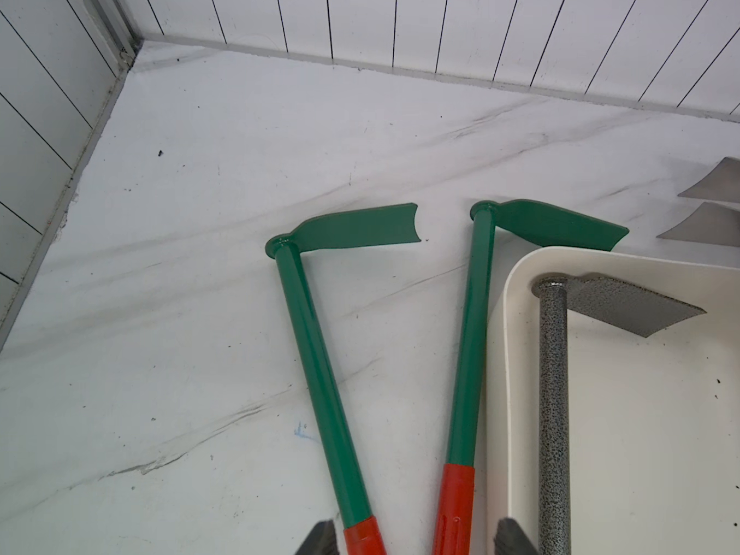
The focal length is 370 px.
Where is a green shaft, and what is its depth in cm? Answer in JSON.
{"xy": [335, 436], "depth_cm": 27.4}
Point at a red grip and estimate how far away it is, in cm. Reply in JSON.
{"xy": [451, 542], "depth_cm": 25.8}
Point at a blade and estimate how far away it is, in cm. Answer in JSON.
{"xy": [739, 181], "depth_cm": 40.4}
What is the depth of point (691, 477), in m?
0.31
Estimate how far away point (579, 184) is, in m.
0.41
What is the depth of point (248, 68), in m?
0.42
